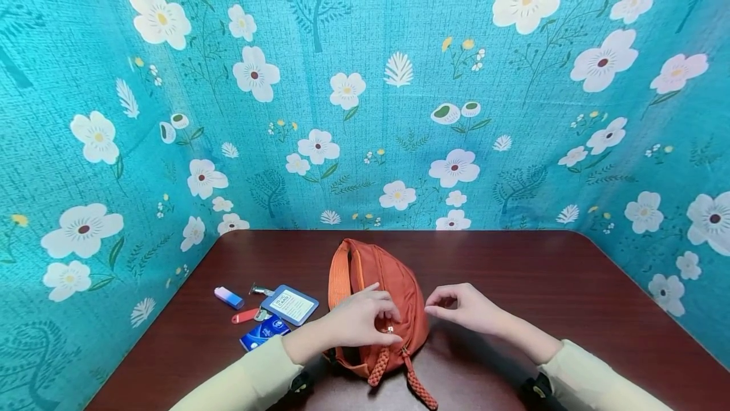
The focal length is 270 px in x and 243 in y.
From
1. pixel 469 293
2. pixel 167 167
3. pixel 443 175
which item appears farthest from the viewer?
pixel 443 175

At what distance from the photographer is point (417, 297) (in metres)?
0.508

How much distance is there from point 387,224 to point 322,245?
0.208 metres

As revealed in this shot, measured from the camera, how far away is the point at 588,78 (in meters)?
0.486

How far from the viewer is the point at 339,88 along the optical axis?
1.710 ft

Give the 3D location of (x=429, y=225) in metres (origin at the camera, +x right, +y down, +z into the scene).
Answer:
(0.196, 0.060, 0.753)

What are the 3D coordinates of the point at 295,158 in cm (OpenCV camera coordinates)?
(-14.8, -12.0, 62.3)

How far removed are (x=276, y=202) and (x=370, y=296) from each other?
1.370 feet

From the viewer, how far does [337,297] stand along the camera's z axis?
56.5cm

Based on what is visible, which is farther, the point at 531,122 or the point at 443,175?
the point at 443,175

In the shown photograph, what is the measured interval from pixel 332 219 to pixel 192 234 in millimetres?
335

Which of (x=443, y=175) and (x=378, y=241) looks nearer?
(x=443, y=175)

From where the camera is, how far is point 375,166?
0.635 m

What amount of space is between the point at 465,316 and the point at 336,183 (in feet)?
1.374

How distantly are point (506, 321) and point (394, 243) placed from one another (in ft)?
1.255

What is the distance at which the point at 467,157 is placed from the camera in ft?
2.070

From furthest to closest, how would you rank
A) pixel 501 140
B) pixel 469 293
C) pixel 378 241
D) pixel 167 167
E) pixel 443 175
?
pixel 378 241
pixel 443 175
pixel 501 140
pixel 167 167
pixel 469 293

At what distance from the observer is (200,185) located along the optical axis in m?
0.669

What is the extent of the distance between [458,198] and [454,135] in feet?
0.627

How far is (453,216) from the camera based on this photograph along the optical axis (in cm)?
73.4

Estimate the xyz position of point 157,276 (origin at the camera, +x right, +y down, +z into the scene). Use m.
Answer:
(-0.388, 0.150, 0.516)

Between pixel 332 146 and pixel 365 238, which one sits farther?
pixel 365 238

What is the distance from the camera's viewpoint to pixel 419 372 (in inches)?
17.47
